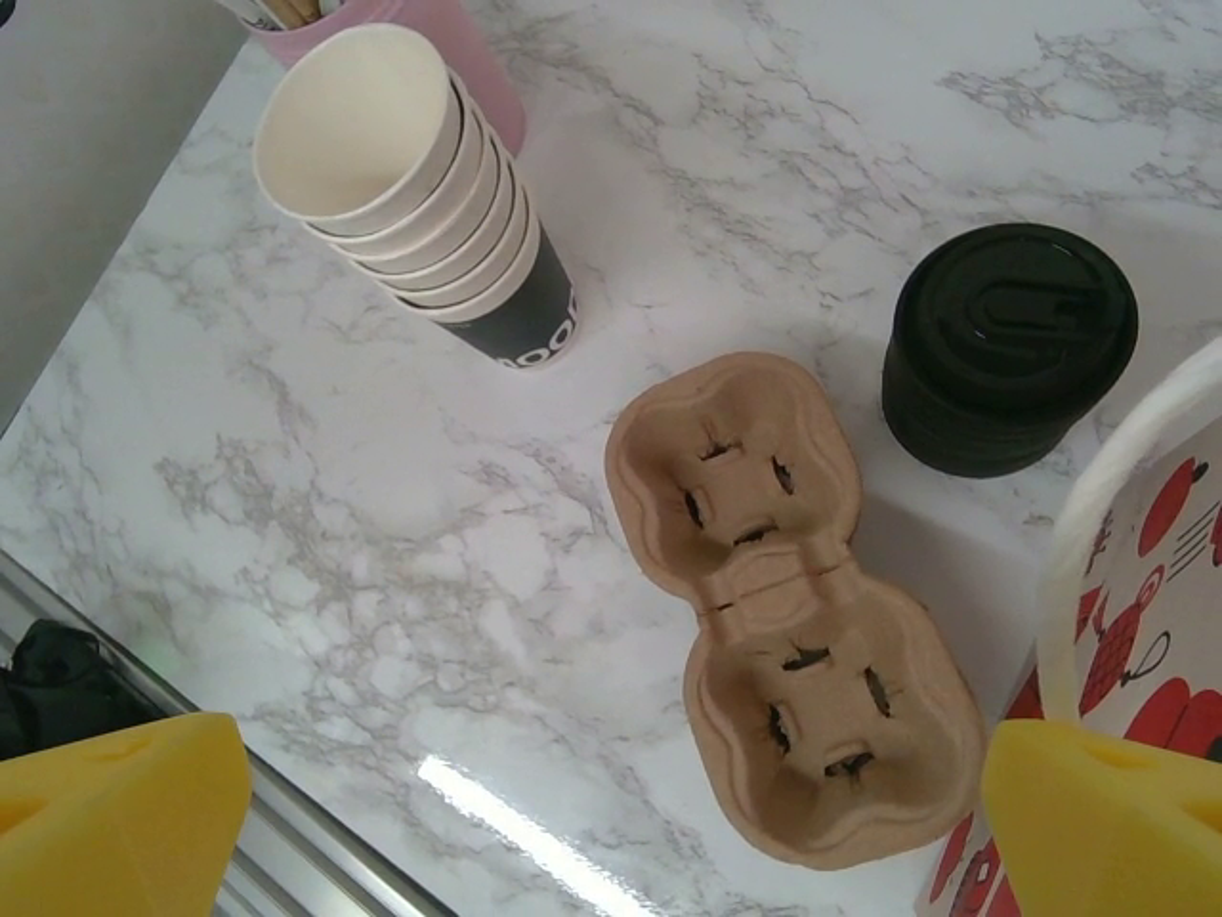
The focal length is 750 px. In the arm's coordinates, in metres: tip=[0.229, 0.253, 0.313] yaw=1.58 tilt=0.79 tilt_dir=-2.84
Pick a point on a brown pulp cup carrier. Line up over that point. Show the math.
Brown pulp cup carrier: at (793, 621)
Spot straight below the gripper: (784, 725)
Offset right in the picture ≈ 0.009 m
Offset up in the picture ≈ 0.041 m
Picture right, in the arm's axes = (cos(yaw), sin(yaw)) = (cos(1.58), sin(1.58)) = (-0.009, 1.000)
Picture up, in the arm's axes = (-sin(yaw), cos(yaw)) = (-1.000, -0.009)
Move = offset right × picture right + offset up × picture up = 0.009 × (-0.009, 1.000) + 0.041 × (-1.000, -0.009) = (-0.041, 0.009) m
Goal = tip + move = (0.229, 0.253) + (-0.041, 0.009) = (0.188, 0.262) m
Length of the move = √((-0.041)² + 0.009²) = 0.042 m
Already lined up (within 0.02 m)? 0.042 ≥ 0.02, so no
